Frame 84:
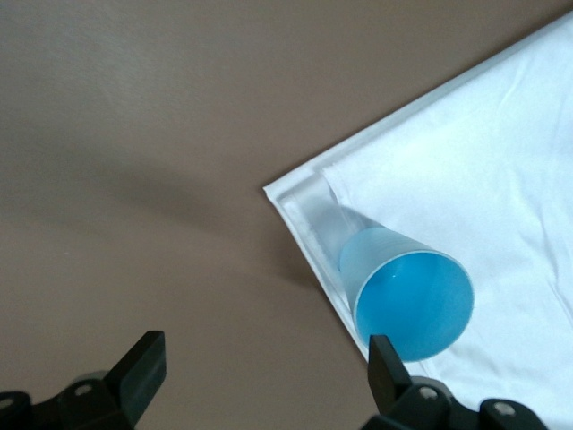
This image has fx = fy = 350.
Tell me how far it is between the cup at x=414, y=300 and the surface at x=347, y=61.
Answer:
18 cm
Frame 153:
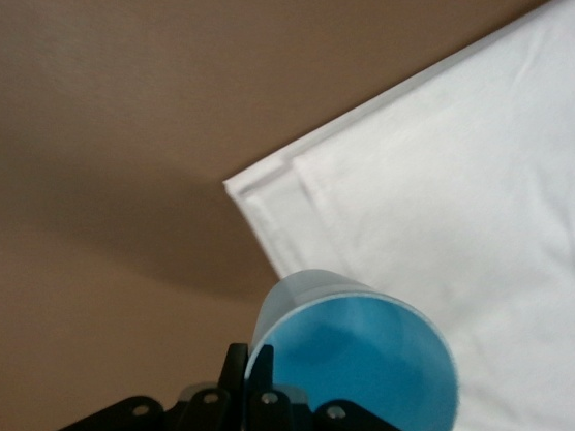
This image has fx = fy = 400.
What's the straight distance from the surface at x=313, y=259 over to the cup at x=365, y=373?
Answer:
10 cm
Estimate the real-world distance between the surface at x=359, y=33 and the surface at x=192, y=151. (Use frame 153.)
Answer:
13 cm
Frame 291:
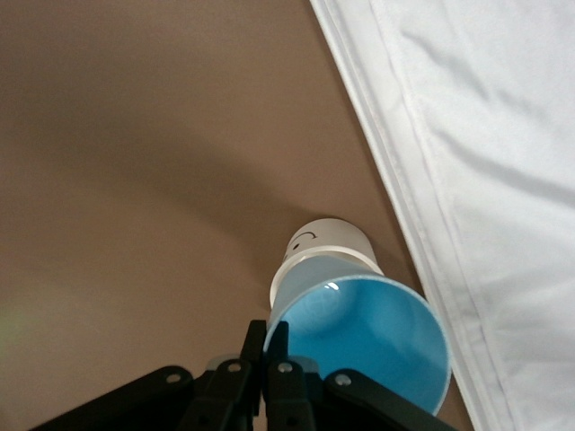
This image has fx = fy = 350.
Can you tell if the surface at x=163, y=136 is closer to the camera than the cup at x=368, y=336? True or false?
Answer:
false
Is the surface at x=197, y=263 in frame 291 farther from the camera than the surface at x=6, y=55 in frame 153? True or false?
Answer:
true
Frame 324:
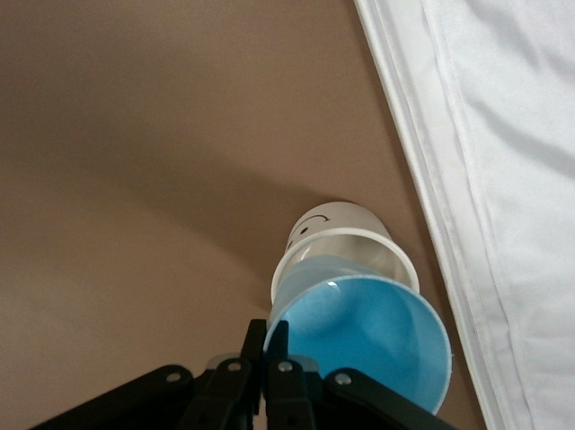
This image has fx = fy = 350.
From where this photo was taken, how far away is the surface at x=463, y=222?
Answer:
27 cm
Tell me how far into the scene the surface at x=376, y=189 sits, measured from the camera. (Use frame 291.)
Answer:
33 cm
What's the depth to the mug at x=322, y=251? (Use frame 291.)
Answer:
24 cm
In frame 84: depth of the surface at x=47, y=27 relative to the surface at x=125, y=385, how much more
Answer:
10 cm
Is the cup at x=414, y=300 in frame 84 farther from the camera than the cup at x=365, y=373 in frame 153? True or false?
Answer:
true
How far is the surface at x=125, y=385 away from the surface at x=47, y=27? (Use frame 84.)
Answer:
23 cm
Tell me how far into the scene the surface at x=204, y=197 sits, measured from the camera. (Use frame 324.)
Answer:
29 cm
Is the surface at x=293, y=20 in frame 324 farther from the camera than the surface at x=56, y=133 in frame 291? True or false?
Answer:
false
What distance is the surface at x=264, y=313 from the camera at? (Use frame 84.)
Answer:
27 cm
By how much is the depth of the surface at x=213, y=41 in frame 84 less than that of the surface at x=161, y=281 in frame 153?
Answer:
5 cm
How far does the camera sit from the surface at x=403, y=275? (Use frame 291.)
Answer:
35 cm
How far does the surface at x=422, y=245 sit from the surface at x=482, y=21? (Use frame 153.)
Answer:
15 cm
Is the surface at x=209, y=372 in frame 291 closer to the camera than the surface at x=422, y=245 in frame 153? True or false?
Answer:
true
